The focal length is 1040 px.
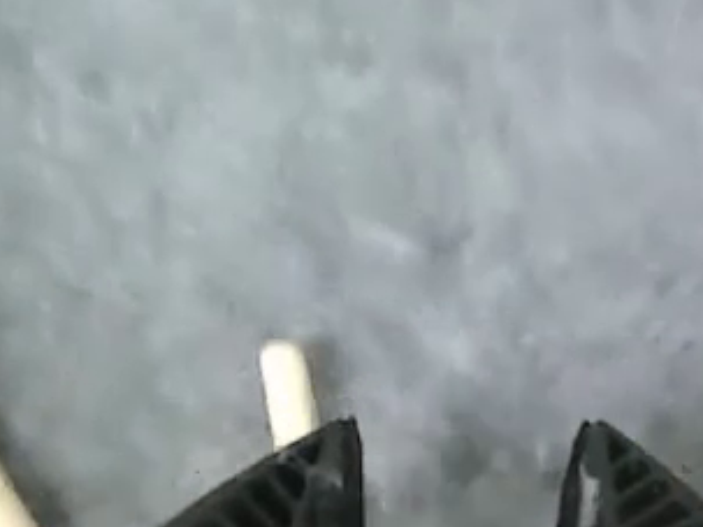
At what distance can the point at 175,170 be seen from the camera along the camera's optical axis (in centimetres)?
15.4

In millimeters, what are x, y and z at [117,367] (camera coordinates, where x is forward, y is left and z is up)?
(153, 33, -15)

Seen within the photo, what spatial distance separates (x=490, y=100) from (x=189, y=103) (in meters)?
0.044

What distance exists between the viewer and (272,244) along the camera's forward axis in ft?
0.502

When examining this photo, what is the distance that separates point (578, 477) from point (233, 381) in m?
0.056

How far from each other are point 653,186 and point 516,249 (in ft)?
0.073

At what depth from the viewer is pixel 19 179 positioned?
6.12 inches

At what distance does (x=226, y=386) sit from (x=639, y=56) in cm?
7.7

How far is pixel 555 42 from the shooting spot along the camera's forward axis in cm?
15.3

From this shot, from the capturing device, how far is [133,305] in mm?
154

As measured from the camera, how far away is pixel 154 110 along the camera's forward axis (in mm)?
155

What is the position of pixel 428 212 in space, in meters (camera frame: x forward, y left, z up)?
(0.152, -0.011, 0.007)

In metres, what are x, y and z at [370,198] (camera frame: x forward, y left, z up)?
(0.153, -0.003, 0.009)

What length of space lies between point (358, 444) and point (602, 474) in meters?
0.029

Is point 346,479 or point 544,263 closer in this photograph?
point 346,479

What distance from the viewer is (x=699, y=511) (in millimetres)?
107

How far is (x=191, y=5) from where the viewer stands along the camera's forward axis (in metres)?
0.156

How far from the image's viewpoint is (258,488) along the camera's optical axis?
0.115 meters

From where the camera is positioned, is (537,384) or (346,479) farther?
(537,384)
